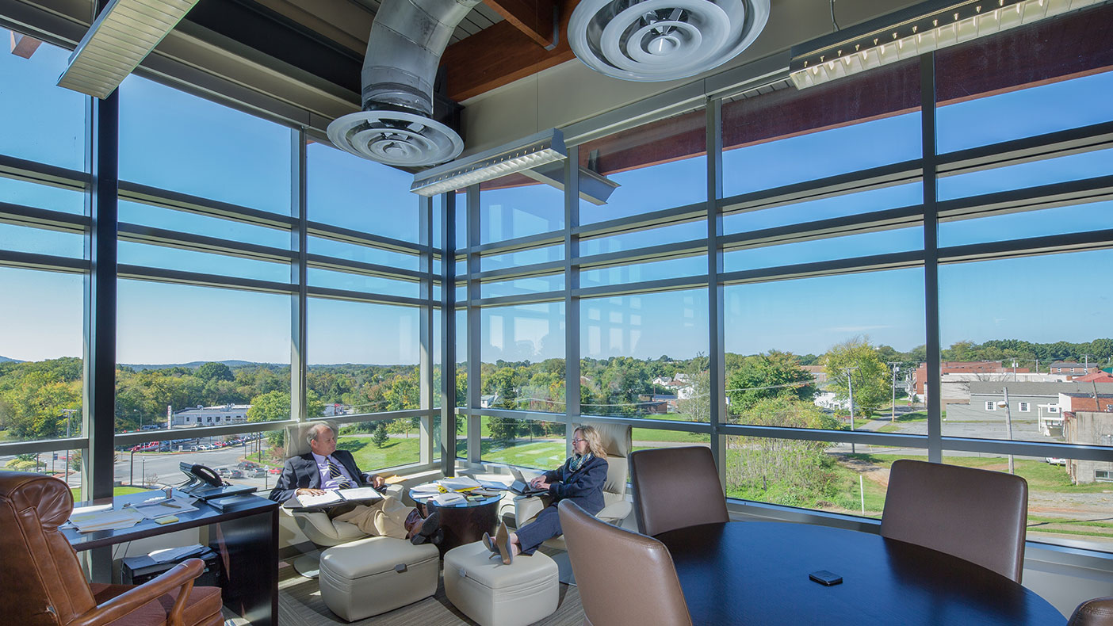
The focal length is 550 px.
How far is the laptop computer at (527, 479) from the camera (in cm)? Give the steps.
Edges: (509, 485), (547, 485)
Real span: about 30.0 cm
Span in pixels = 547 - 509 = 38 px
Distance = focal length * real span / span in pixels = 550 * 30.0 / 38 = 434.2 cm
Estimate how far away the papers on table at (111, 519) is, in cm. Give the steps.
Edges: (72, 525), (143, 516)
Real span: about 35.5 cm
Span in pixels = sqrt((143 - 72)^2 + (525 - 516)^2) = 72 px
Distance = focal length * real span / span in pixels = 550 * 35.5 / 72 = 271.2 cm
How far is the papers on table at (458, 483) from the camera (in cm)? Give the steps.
Edges: (439, 485), (479, 482)
Real span: about 31.5 cm
Span in pixels = sqrt((479 - 439)^2 + (485 - 482)^2) = 40 px
Distance = focal length * real span / span in pixels = 550 * 31.5 / 40 = 433.1 cm
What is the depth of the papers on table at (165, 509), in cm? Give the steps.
Edges: (134, 507), (197, 509)
Real span: about 34.9 cm
Span in pixels = sqrt((197 - 134)^2 + (509 - 507)^2) = 63 px
Distance = focal length * real span / span in pixels = 550 * 34.9 / 63 = 304.7 cm
